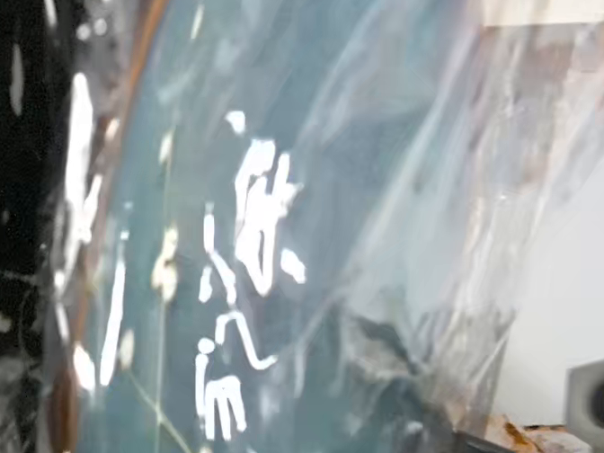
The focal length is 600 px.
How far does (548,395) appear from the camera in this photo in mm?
688

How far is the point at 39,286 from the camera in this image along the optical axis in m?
0.10

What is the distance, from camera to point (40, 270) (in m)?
0.10

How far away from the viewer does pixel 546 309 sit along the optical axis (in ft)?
2.30
